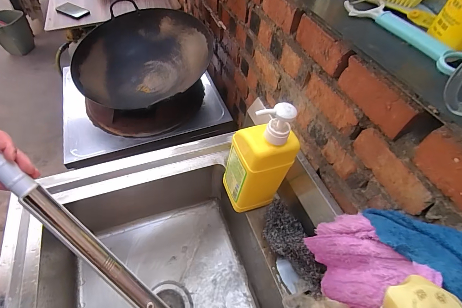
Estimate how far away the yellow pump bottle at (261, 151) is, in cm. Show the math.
Opposite edges: (292, 104), (233, 208)
True span ~ 21.6 cm
Span in the image = sqrt((292 - 233)**2 + (208 - 104)**2) = 120 px
Focal length ~ 260 px
Distance from the camera = focal length * true span / span in the image = 260 * 21.6 / 120 = 46.8 cm
